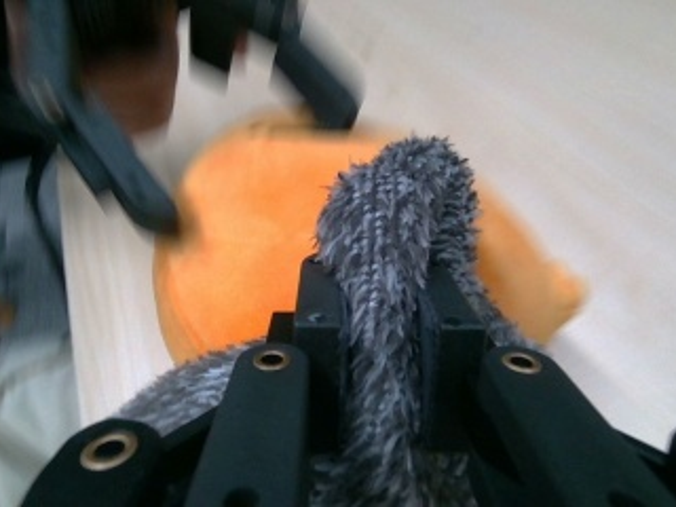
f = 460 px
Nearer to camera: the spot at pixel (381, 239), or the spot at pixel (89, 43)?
the spot at pixel (381, 239)
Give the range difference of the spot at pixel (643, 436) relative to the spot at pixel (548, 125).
-12.0 cm
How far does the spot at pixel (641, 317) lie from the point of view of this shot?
20.1 cm
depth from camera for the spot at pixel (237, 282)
11.0 cm
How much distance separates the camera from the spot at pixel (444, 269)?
9.4 cm
